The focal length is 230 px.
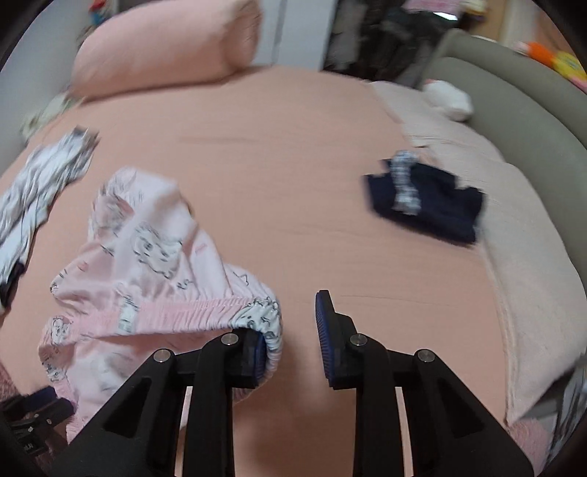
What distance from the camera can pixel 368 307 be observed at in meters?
0.211

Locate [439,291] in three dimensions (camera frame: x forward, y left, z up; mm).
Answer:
(230, -180, -65)

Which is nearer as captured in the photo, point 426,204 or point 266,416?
point 266,416

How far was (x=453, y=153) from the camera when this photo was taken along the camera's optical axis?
0.449 metres

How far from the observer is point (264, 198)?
28.4 centimetres

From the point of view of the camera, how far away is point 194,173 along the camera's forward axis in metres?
0.300

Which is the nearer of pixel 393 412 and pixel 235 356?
pixel 393 412

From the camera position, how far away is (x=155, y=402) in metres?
0.044

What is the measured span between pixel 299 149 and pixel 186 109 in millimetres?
331

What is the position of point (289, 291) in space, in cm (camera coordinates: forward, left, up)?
(21.2, 0.3, -5.1)

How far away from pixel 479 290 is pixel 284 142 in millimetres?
397

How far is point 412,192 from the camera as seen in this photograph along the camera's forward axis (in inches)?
10.68

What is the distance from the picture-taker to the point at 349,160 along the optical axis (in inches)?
14.40

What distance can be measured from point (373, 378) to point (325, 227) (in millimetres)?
217

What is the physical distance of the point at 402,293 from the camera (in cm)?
22.4

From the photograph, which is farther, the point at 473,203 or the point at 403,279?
the point at 473,203

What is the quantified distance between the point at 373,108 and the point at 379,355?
714 millimetres
